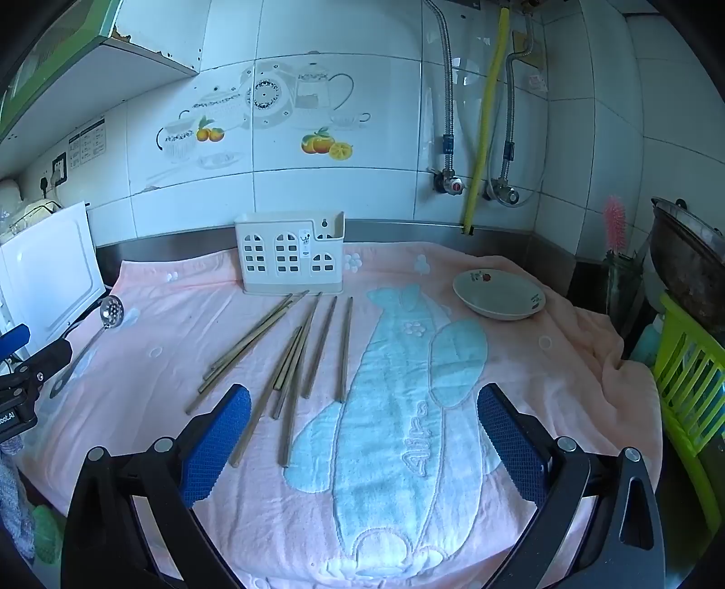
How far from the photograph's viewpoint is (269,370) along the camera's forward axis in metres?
0.34

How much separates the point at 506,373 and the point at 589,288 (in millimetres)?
344

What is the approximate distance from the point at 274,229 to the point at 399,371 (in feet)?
0.99

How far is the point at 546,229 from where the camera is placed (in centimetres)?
54.4

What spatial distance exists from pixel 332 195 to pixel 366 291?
0.673 feet

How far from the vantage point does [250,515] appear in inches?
6.89

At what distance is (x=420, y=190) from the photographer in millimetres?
535

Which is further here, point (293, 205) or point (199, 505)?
point (293, 205)

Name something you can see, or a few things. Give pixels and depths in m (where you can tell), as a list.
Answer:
- pink brush (615, 222)
- shallow white bowl (498, 295): 0.507 m
- green plastic rack (688, 389)
- dark wok (688, 258)
- wooden chopsticks (290, 357): 0.356 m

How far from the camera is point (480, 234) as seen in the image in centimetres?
56.7

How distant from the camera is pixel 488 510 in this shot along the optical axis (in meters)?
0.18

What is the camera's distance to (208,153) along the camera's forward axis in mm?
442

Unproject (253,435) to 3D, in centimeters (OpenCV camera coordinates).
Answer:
(-11.0, 13.1, 25.0)

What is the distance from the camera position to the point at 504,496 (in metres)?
0.19

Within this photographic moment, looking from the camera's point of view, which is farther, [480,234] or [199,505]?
[480,234]

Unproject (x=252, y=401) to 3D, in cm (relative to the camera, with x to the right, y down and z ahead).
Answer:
(-12.5, 10.6, 28.9)

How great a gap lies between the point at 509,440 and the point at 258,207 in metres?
0.57

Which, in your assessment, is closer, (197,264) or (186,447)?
(186,447)
